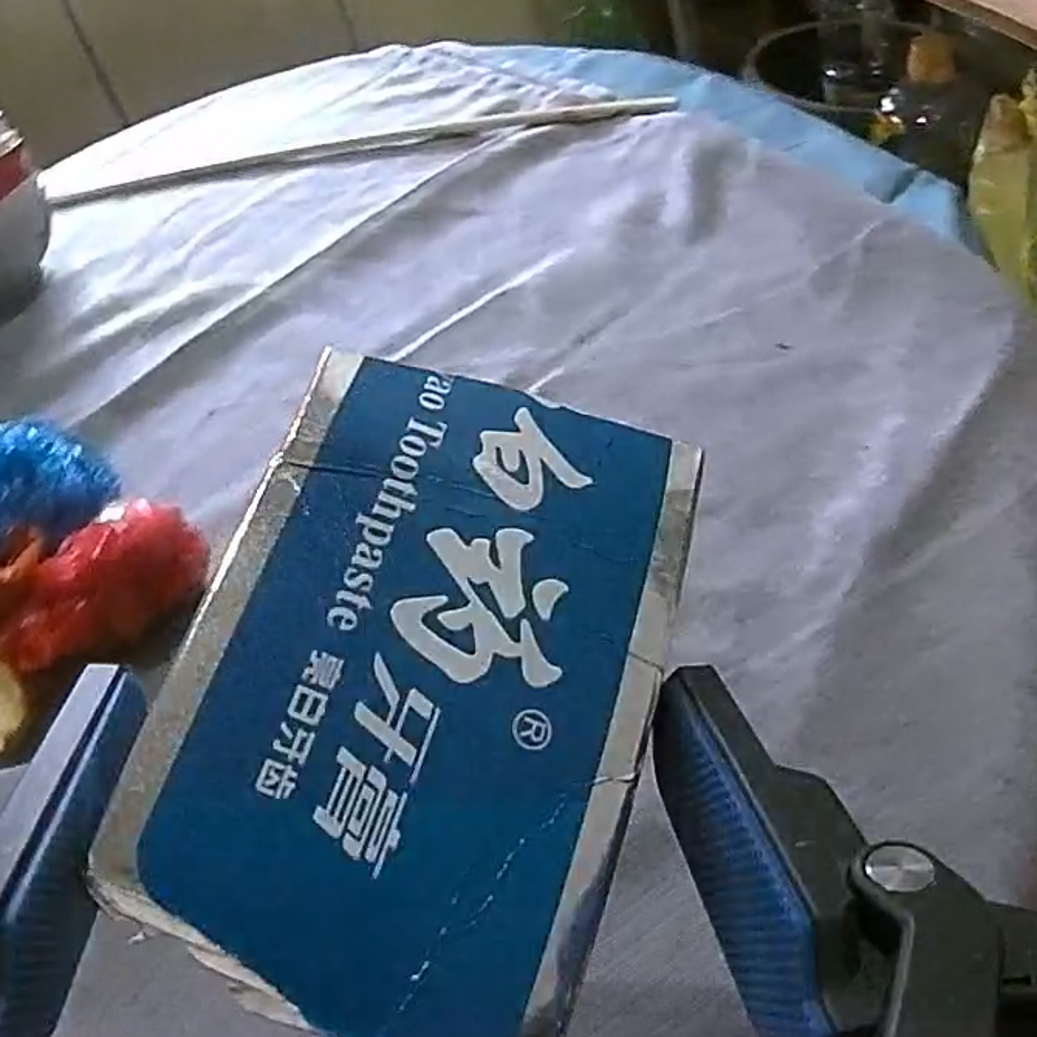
the blue toothpaste box near <410, 708> aperture needed:
0.053 metres
lens-to-blue bag near <31, 468> distance:
0.375 metres
deeper of the blue toothpaste box near <410, 708> and the red bag near <124, 576>:
the red bag
point-to-point distance the grey-clothed round table near <782, 367>–the blue bag near <31, 468>:
0.310 metres
